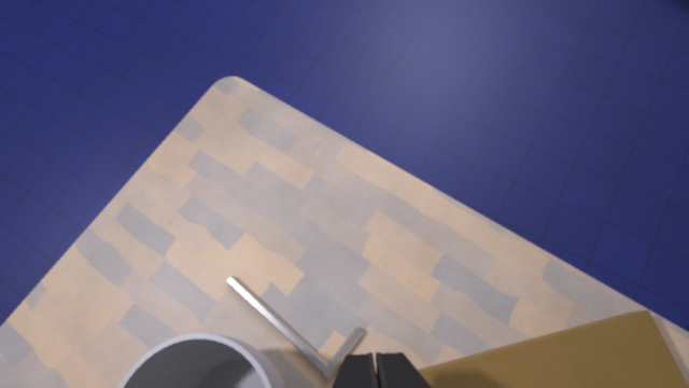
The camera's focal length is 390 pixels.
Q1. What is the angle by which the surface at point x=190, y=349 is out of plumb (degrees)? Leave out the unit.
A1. 8

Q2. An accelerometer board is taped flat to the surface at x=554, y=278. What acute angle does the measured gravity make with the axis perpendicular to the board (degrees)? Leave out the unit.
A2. 0

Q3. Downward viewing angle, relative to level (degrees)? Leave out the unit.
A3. 69

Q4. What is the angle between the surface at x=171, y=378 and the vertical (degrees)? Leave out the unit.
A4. 14

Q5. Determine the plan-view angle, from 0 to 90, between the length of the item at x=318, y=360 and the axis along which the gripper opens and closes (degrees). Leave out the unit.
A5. 42

